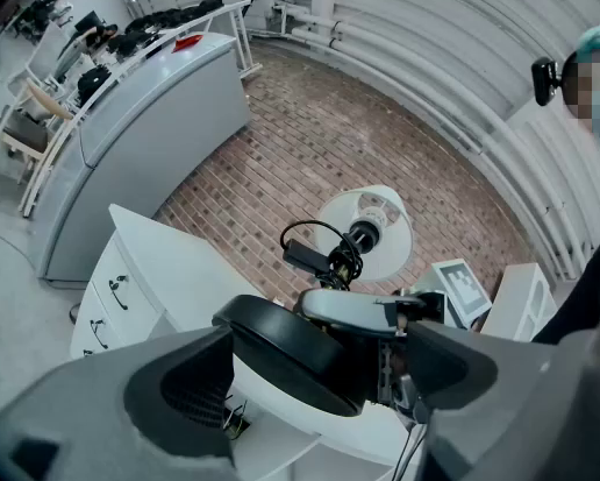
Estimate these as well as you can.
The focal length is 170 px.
Looking through the camera, the surface at (483,220) is about 92 centimetres away.
The surface at (375,89) has a depth from the camera of 117 centimetres.
The camera is separated from the surface at (254,126) by 112 centimetres.
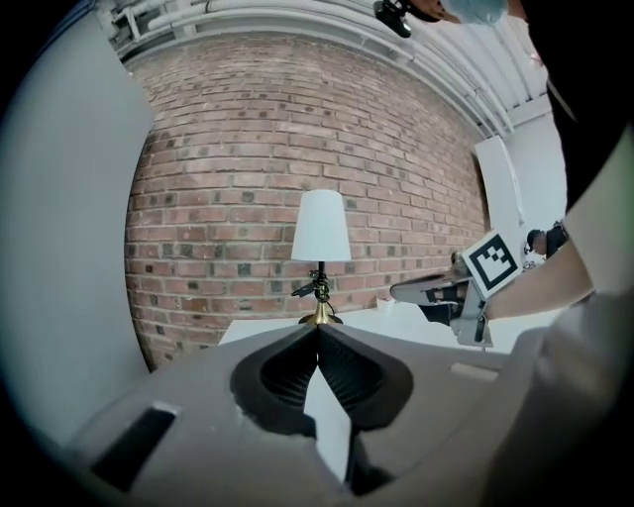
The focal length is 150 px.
Looking through the camera, the surface at (255,251) is about 46 centimetres away.
The surface at (407,152) has a depth from the camera of 61 centimetres.
The camera is separated from the surface at (309,166) by 49 centimetres.
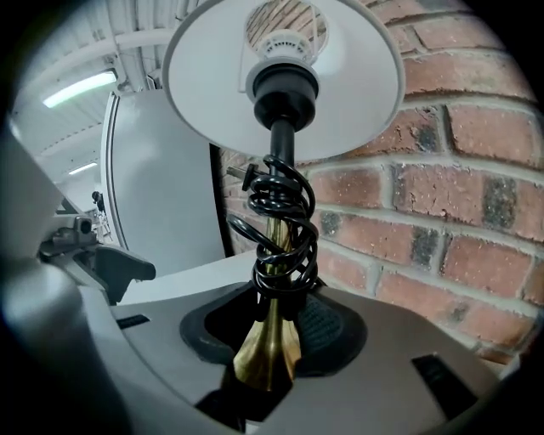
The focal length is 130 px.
Looking through the camera, the surface at (240,189) is about 48 centimetres away.
The surface at (357,268) has a depth from the camera of 15 centimetres.
The camera is separated from the surface at (172,254) by 54 centimetres.
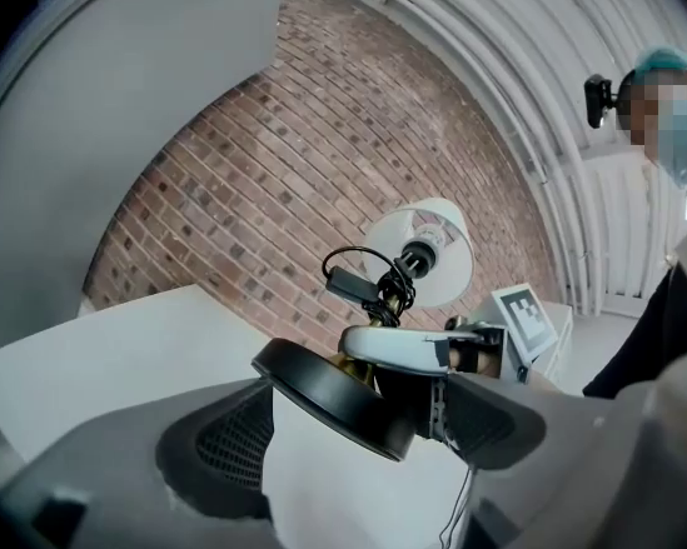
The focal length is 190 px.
Looking through the camera, the surface at (346,185) is about 66 centimetres away.
The surface at (449,354) has a depth from the camera of 12 centimetres.
The camera is separated from the surface at (366,348) by 13 centimetres.
